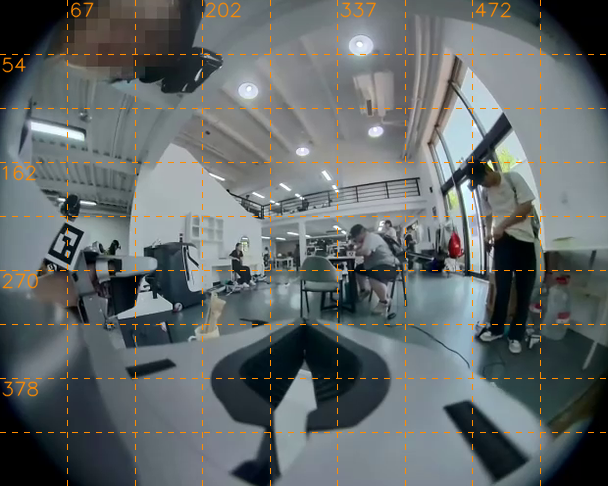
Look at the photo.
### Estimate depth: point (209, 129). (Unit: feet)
15.9 ft.

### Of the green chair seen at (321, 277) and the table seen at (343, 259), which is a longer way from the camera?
The table.

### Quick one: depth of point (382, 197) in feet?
18.3 ft.

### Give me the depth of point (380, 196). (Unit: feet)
18.5 ft.

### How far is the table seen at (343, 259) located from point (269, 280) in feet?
10.9 ft.

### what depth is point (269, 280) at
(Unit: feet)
14.9 ft.

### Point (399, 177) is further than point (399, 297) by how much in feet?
10.4 ft.

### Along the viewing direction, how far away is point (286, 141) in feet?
20.9 ft.

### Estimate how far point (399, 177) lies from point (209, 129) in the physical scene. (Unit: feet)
27.3 ft.

